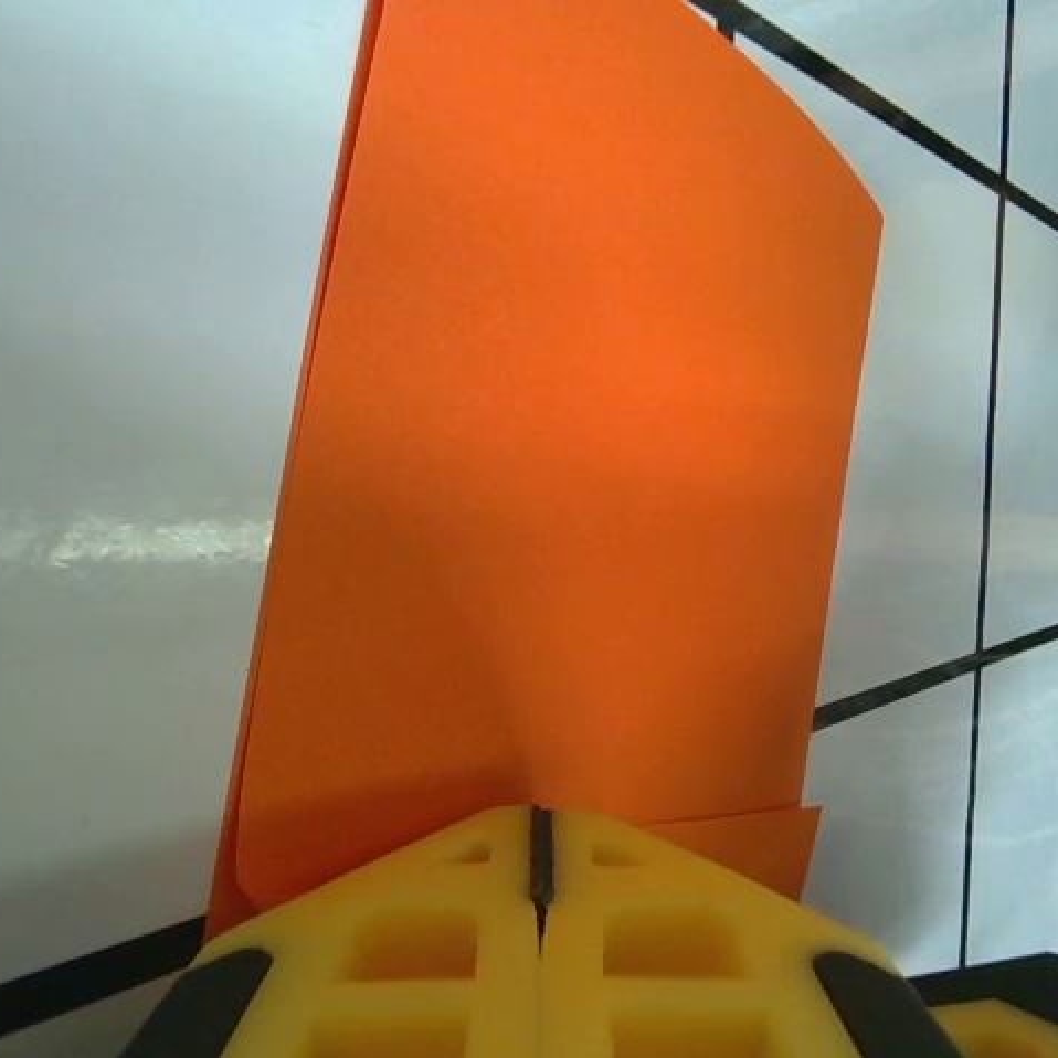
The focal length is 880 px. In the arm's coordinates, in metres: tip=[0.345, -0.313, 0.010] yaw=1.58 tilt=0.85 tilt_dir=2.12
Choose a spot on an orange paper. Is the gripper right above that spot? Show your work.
Orange paper: pixel (555, 542)
Where the gripper would land: (514, 841)
Error right in the picture ≈ 0.006 m
Error up in the picture ≈ 0.033 m
Picture right, in the arm's axes = (cos(yaw), sin(yaw)) = (cos(1.58), sin(1.58)) = (-0.009, 1.000)
Picture up, in the arm's axes = (-sin(yaw), cos(yaw)) = (-1.000, -0.009)
Move = error right · picture right + error up · picture up = 0.006 · (-0.009, 1.000) + 0.033 · (-1.000, -0.009) = (-0.033, 0.006) m
New position = tip + move = (0.345, -0.313) + (-0.033, 0.006) = (0.312, -0.307) m
Distance to move = √((-0.033)² + 0.006²) = 0.034 m
Lined up (within 0.02 m)? 0.034 ≥ 0.02, so no
